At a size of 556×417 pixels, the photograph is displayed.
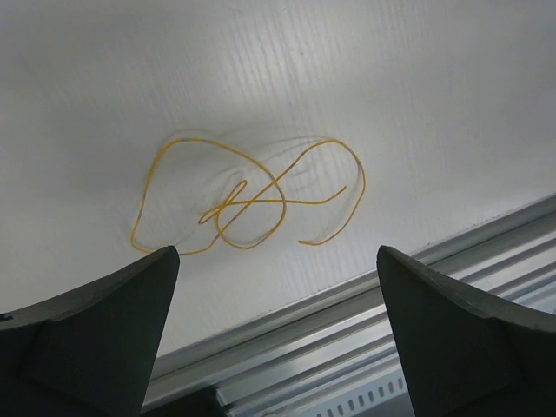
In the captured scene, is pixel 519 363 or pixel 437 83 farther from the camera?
pixel 437 83

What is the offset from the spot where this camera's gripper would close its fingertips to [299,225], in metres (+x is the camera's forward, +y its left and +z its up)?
(0.103, -0.016, 0.009)

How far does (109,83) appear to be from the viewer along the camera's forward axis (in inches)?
7.40

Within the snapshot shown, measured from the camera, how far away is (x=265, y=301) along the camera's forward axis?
0.273 m

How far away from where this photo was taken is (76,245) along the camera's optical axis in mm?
219

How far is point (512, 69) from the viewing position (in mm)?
242

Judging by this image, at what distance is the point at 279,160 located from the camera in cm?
22.9

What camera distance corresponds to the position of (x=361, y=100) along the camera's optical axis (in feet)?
0.740

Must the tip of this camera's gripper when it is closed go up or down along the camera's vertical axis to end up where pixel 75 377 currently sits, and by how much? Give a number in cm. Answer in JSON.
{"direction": "down", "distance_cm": 2.0}

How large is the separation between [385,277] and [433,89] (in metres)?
0.160

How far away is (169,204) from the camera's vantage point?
8.78 inches

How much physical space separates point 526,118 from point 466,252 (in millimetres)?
119

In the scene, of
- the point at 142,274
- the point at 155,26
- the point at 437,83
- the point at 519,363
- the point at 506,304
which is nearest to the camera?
the point at 519,363

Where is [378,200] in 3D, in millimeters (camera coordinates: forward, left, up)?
(260, -75, 10)

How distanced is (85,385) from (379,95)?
0.221 m

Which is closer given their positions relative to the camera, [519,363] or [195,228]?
[519,363]

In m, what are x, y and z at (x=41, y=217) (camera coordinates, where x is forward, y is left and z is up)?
(0.207, 0.147, -0.002)

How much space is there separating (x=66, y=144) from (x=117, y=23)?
0.073 meters

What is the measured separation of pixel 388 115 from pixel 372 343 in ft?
0.684

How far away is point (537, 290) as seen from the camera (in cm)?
34.6

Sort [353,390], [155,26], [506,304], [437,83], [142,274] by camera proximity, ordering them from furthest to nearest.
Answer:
[353,390], [437,83], [155,26], [142,274], [506,304]

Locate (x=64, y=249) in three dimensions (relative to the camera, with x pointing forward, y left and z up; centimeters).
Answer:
(21.8, 13.9, -2.3)

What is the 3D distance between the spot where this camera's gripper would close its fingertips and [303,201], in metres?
0.101

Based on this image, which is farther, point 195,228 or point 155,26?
point 195,228

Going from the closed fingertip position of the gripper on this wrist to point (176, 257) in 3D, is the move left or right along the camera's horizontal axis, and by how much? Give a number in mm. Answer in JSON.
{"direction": "left", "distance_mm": 43}

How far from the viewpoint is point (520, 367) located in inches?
2.39

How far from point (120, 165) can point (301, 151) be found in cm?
11.4
